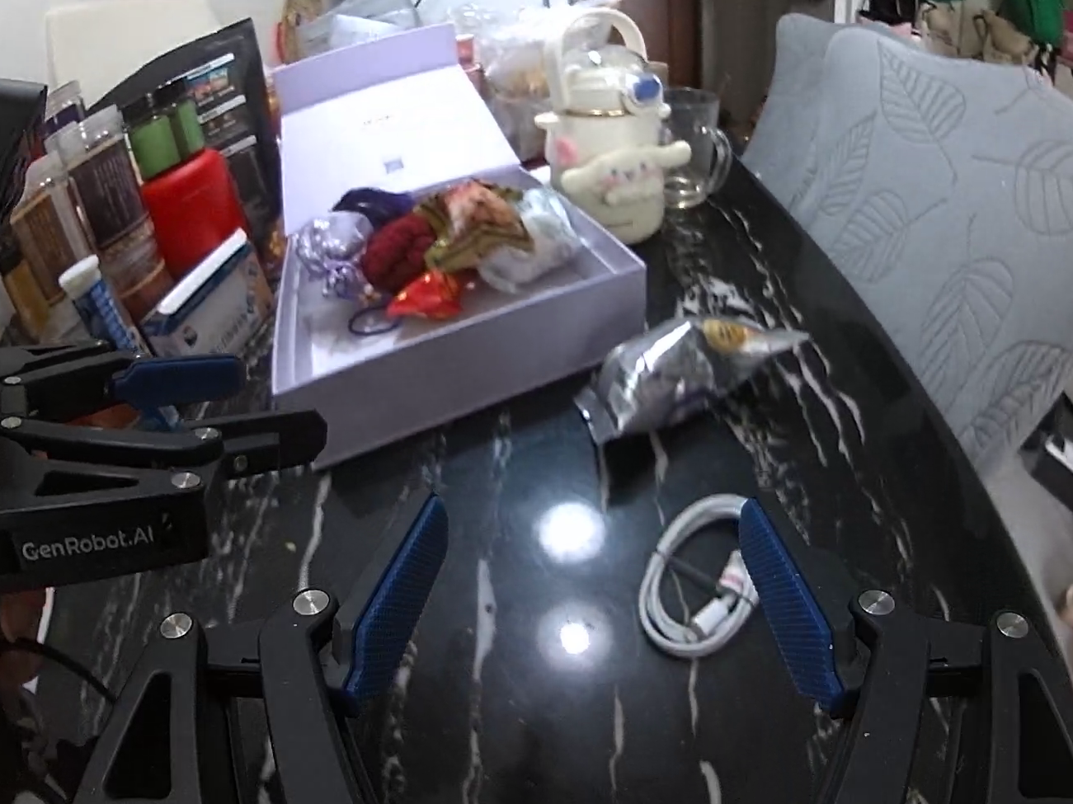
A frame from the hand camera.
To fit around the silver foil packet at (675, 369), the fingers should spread 50 millimeters.
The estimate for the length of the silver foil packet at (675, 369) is 104 millimeters.
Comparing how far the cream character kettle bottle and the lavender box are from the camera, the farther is the lavender box.
